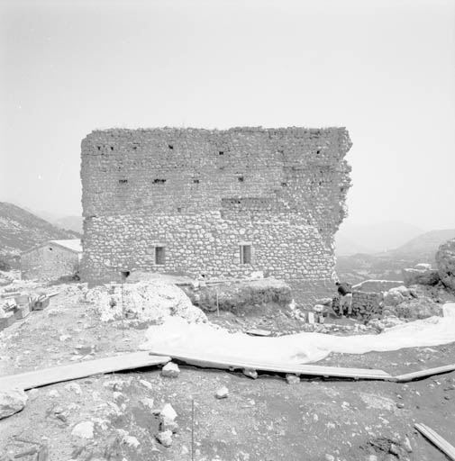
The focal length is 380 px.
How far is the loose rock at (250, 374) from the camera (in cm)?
619.5
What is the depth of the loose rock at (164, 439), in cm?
441.4
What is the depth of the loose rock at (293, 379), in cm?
615.2
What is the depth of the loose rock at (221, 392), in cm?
550.8
